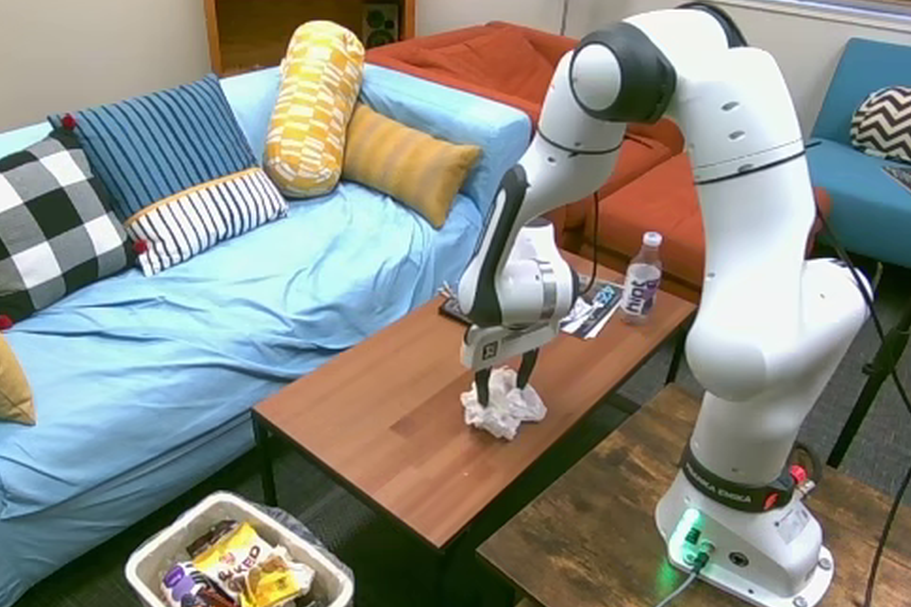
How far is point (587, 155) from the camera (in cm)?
94.8
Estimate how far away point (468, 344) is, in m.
1.23
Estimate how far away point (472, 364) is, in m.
1.24
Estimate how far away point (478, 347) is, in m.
1.23
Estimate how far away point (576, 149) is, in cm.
94.7
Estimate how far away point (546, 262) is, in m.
1.12
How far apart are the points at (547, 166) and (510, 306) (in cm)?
20.8
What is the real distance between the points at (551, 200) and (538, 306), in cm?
17.3
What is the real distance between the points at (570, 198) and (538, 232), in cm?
15.9
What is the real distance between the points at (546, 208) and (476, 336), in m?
0.30
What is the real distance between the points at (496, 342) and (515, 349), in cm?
5.2
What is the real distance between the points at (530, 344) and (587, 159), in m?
0.43
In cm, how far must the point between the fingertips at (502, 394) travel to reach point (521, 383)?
4.3
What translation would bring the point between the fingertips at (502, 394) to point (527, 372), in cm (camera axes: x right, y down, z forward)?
4.3, -4.2, -1.1
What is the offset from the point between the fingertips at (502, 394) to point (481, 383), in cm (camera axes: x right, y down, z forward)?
-4.4, -2.5, -5.4
